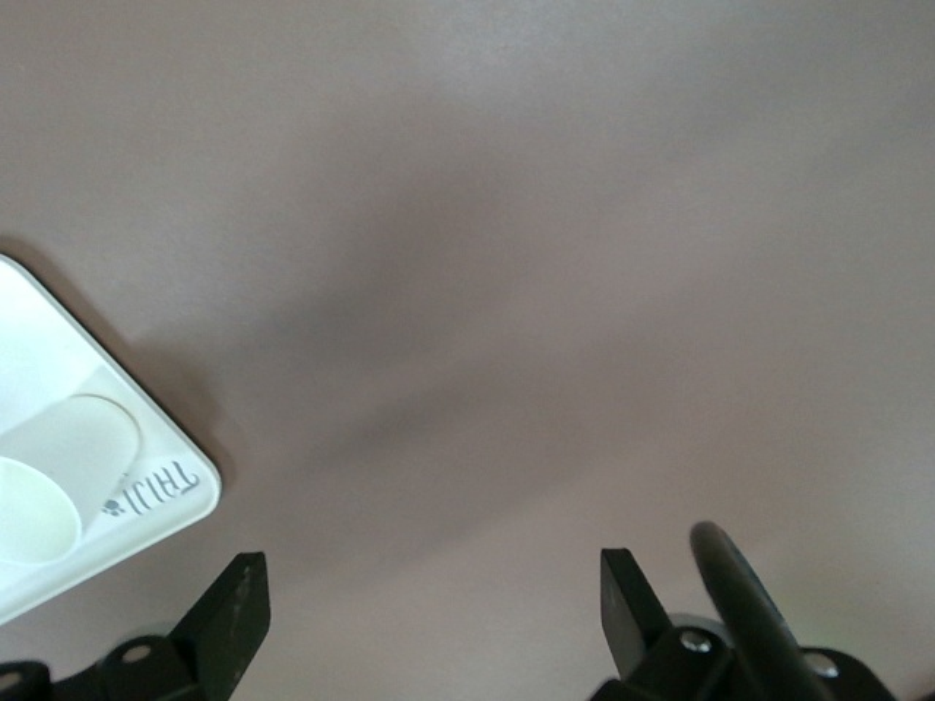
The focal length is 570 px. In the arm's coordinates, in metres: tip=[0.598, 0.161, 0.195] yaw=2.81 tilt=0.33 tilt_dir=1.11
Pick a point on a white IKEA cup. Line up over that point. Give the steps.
White IKEA cup: pixel (66, 459)
Spot straight below the gripper: (462, 312)
Offset right in the image ≈ -0.220 m
Offset up in the image ≈ -0.063 m
Image right, in the arm's axes = (cos(yaw), sin(yaw)) = (cos(2.81), sin(2.81)) = (-0.946, 0.326)
Image up, in the arm's axes = (-sin(yaw), cos(yaw)) = (-0.326, -0.946)
Move = offset right · image right + offset up · image up = -0.220 · (-0.946, 0.326) + (-0.063) · (-0.326, -0.946) = (0.229, -0.012) m
Goal = tip + move = (0.598, 0.161) + (0.229, -0.012) = (0.827, 0.149) m
Distance to move = √(0.229² + (-0.012)²) = 0.229 m
Lined up to begin with (within 0.02 m)? 0.229 ≥ 0.02, so no
